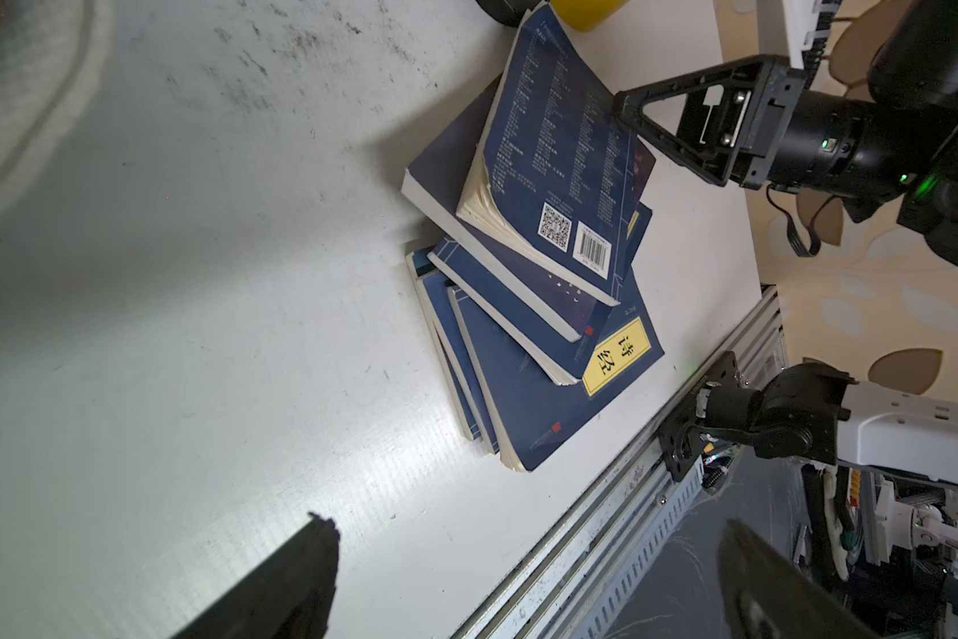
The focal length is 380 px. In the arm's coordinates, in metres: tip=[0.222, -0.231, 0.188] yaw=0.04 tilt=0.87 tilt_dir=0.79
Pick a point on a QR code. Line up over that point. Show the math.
QR code: pixel (554, 229)
Where the gripper would land: (337, 434)
Gap right in the picture ~ 0.111 m
Gap up in the picture ~ 0.121 m
Picture right, in the arm's axes = (cos(yaw), sin(yaw)) = (cos(0.04), sin(0.04)) = (0.999, 0.040)
Picture up, in the arm's axes = (-sin(yaw), cos(yaw)) = (-0.040, 0.999)
Move = gap right * picture right + gap up * picture up = 0.111 * (0.999, 0.040) + 0.121 * (-0.040, 0.999) = (0.106, 0.125) m
New position = tip + move = (0.222, -0.231) + (0.106, 0.125) = (0.328, -0.106) m
Length of the move = sqrt(0.106**2 + 0.125**2) = 0.164 m
Lined up to begin with (within 0.02 m)? 0.164 >= 0.02, so no
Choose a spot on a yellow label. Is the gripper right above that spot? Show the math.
Yellow label: pixel (618, 351)
Where the gripper would land: (337, 434)
Gap right in the picture ~ 0.212 m
Gap up in the picture ~ 0.046 m
Picture right, in the arm's axes = (cos(yaw), sin(yaw)) = (cos(0.04), sin(0.04)) = (0.999, 0.040)
Picture up, in the arm's axes = (-sin(yaw), cos(yaw)) = (-0.040, 0.999)
Move = gap right * picture right + gap up * picture up = 0.212 * (0.999, 0.040) + 0.046 * (-0.040, 0.999) = (0.210, 0.054) m
New position = tip + move = (0.222, -0.231) + (0.210, 0.054) = (0.432, -0.177) m
Length of the move = sqrt(0.210**2 + 0.054**2) = 0.217 m
Lined up (within 0.02 m)? 0.217 >= 0.02, so no
